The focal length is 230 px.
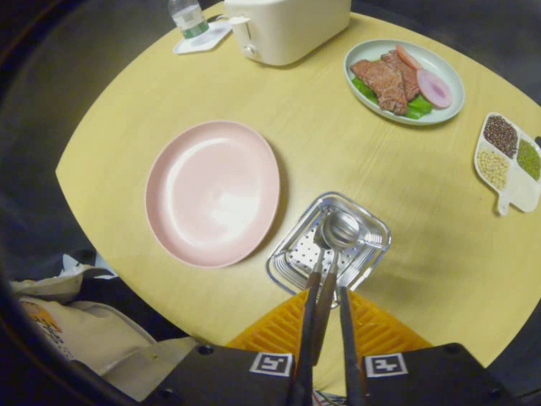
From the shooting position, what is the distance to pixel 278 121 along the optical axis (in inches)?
12.88

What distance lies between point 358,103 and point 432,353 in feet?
1.16

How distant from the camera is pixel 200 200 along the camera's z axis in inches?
12.96

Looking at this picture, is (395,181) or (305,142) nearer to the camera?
(395,181)

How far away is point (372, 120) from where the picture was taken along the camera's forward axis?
29.6cm

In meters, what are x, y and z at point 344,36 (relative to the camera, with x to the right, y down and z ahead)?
(0.112, -0.380, 0.333)

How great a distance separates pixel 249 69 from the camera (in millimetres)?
360

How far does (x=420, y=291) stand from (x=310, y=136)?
291mm

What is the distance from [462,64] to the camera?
0.27 m

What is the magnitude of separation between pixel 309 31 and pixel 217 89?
19.1cm

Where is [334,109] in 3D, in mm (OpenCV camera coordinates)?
(87, -160, 311)

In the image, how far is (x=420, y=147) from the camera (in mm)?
273

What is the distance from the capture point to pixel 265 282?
297 mm

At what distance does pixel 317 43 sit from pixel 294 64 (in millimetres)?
62

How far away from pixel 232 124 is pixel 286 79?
13.4cm

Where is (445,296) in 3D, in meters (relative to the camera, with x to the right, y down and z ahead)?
(0.230, 0.154, 0.233)

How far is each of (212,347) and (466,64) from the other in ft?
1.97

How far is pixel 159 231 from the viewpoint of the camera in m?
0.32

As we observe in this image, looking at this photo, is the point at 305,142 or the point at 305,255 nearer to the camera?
the point at 305,255

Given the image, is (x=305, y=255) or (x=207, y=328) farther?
(x=207, y=328)

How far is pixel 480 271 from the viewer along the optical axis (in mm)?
222
